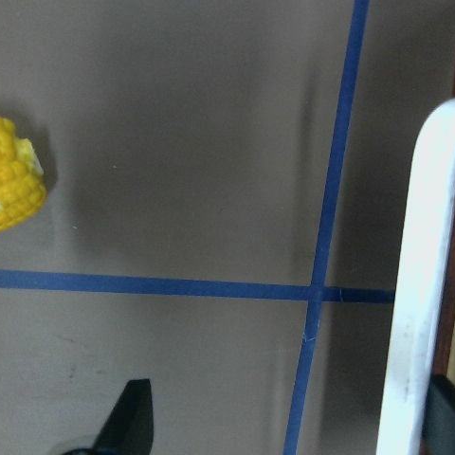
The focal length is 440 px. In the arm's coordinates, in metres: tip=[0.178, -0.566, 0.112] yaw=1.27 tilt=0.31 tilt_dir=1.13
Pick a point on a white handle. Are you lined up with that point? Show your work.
White handle: pixel (446, 130)
Going straight down, the gripper lands at: (212, 296)
Error right in the image: about 0.047 m
Error up in the image: about 0.089 m
Image right, in the arm's axes = (cos(yaw), sin(yaw)) = (cos(1.27), sin(1.27)) = (0.296, 0.955)
Image up, in the arm's axes = (-sin(yaw), cos(yaw)) = (-0.955, 0.296)
Move = error right * image right + error up * image up = 0.047 * (0.296, 0.955) + 0.089 * (-0.955, 0.296) = (-0.071, 0.071) m
New position = tip + move = (0.178, -0.566) + (-0.071, 0.071) = (0.107, -0.495) m
Distance to move = sqrt((-0.071)^2 + 0.071^2) = 0.100 m
Lined up (within 0.02 m)? 0.100 >= 0.02, so no
